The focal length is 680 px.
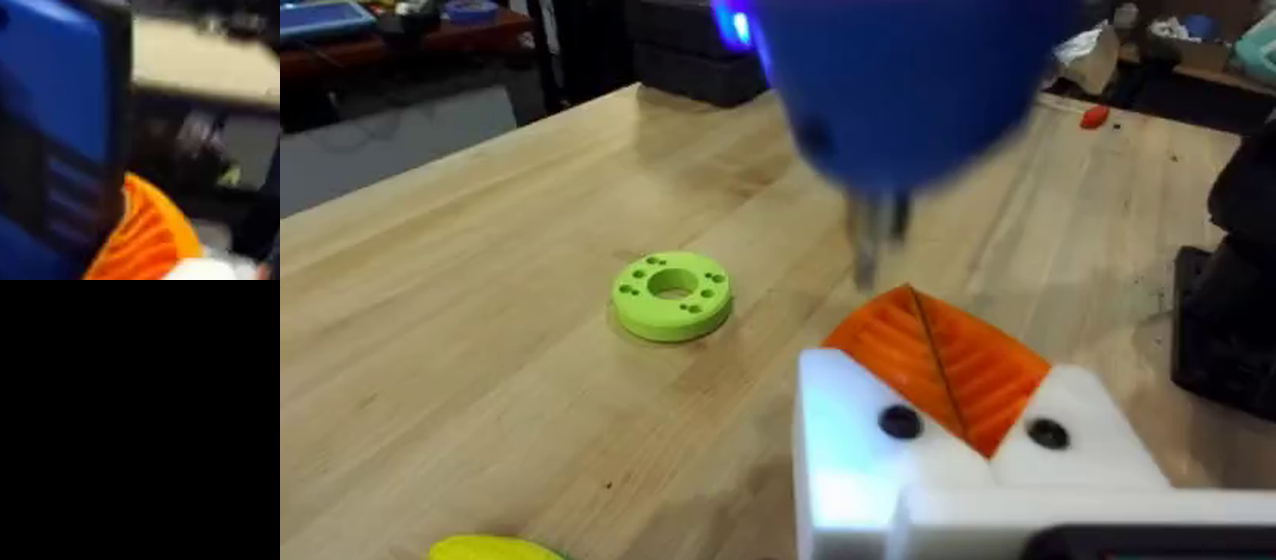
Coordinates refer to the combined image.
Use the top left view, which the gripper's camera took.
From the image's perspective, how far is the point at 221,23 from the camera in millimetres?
3256

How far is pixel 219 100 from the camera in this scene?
229.5 cm

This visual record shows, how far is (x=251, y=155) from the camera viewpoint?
3762mm

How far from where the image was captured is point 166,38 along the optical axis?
288.3 centimetres

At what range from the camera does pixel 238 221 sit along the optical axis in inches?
70.02

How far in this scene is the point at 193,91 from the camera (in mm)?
2278

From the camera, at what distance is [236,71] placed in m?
2.562

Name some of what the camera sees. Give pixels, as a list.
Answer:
- screwdriver (30,162)

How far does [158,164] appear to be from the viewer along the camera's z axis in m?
2.612
